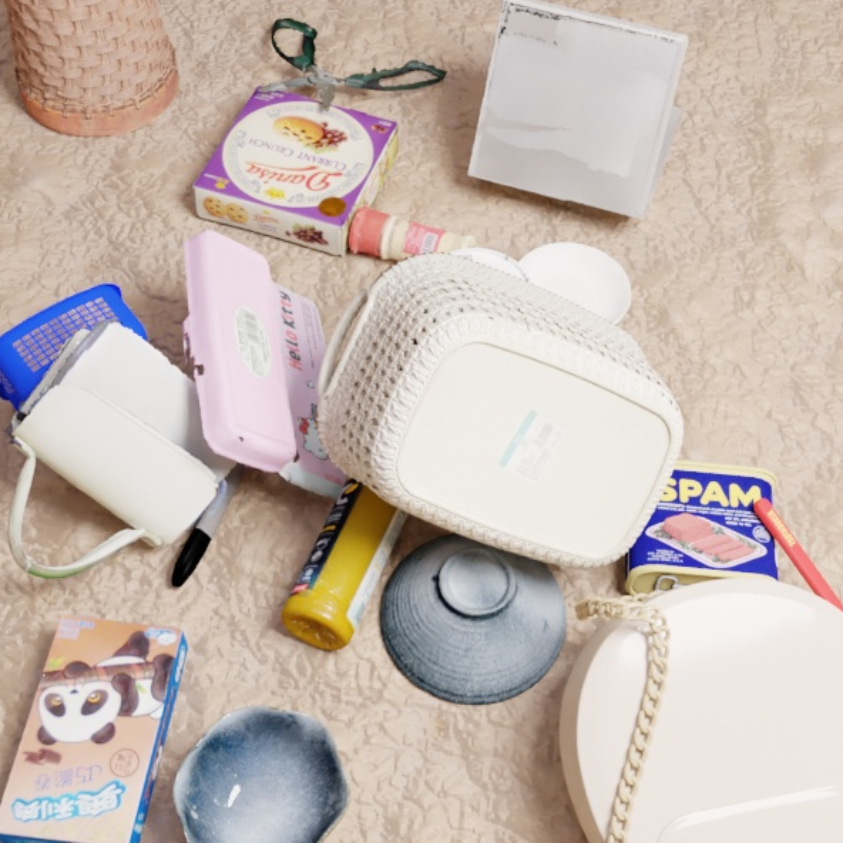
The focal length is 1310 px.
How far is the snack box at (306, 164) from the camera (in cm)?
119.5
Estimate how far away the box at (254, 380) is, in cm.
100.4
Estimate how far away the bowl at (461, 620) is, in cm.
93.2
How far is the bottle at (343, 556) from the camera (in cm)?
96.6
